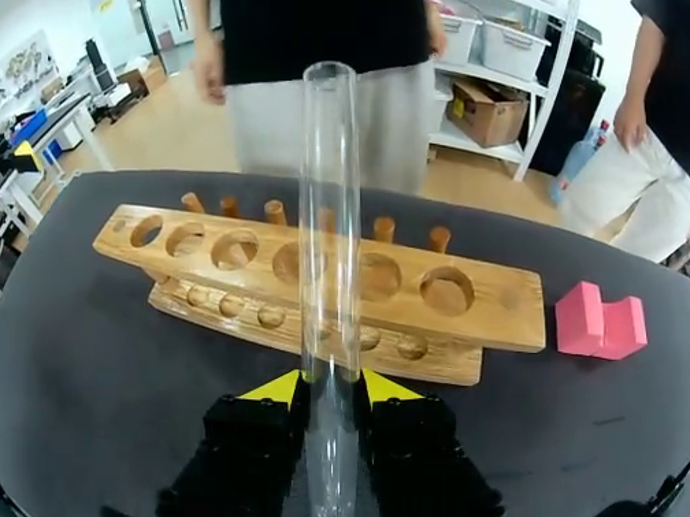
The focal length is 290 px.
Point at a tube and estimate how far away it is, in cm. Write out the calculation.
Location: (331, 171)
Edge pixels: (301, 299), (359, 299)
Size in pixels = 359 - 301 = 58 px
Actual size: about 2.0 cm
Depth = focal length * actual size / size in pixels = 290 * 2.0 / 58 = 10.0 cm
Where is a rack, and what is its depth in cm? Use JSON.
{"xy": [449, 137], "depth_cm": 127.6}
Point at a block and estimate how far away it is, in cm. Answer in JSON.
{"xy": [581, 308], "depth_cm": 14.8}
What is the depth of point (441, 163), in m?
1.415
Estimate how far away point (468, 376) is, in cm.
15.2
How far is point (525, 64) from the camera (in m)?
0.799
